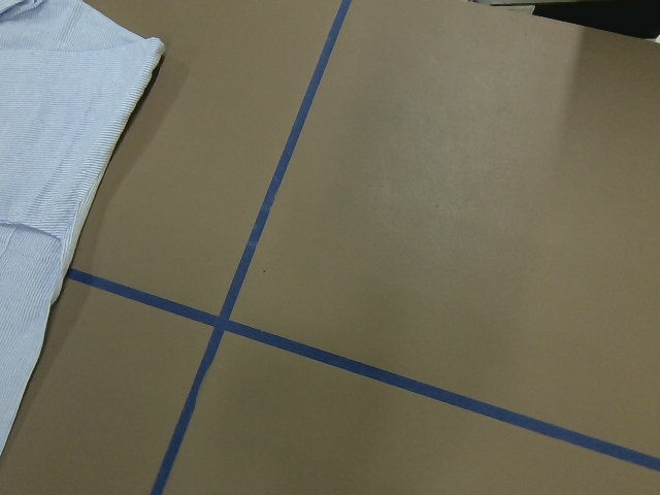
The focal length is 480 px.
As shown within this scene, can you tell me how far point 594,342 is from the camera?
0.410 m

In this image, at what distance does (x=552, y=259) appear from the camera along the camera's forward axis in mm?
431

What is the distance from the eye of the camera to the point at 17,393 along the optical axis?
420 mm

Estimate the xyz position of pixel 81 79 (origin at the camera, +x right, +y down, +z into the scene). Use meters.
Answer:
(-0.264, -0.176, 0.504)

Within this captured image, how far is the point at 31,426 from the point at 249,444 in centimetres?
19.3

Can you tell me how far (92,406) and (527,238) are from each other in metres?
0.417

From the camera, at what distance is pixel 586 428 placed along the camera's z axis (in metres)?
0.392

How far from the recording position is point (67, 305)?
0.442 m

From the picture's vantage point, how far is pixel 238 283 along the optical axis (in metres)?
0.440

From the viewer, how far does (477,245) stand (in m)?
0.438

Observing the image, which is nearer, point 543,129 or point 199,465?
point 199,465

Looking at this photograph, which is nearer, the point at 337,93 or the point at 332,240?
the point at 332,240

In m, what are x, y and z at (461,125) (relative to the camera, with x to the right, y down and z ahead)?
(0.129, -0.120, 0.472)

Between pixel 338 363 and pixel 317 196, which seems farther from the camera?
pixel 317 196

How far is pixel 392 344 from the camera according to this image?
1.371 feet

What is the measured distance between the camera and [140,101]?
49.9 centimetres

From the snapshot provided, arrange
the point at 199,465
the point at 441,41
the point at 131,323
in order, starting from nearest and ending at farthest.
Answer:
the point at 199,465, the point at 131,323, the point at 441,41

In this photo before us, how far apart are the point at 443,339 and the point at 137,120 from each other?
1.229 ft

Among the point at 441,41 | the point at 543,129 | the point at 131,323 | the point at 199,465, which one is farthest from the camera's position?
the point at 441,41

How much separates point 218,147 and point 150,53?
125 mm

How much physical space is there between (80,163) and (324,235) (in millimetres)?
253

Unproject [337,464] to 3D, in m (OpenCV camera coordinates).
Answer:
(0.005, 0.181, 0.394)

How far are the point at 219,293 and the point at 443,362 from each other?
0.210 meters
